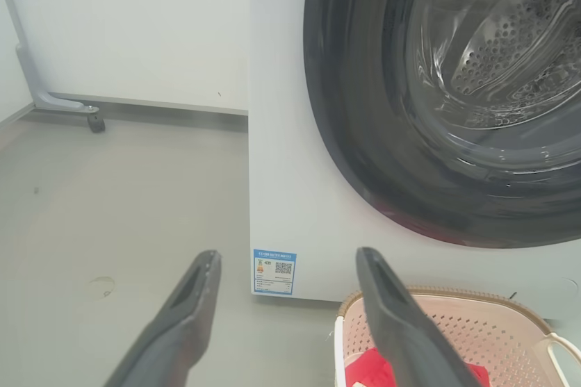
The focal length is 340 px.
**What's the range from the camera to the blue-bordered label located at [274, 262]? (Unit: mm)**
551 mm.

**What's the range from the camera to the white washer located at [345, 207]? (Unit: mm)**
463 mm.

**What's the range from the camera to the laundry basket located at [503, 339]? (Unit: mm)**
489 mm.

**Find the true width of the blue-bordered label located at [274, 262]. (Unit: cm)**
6.6 cm.

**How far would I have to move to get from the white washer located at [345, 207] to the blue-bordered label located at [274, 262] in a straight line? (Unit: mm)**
158 mm.

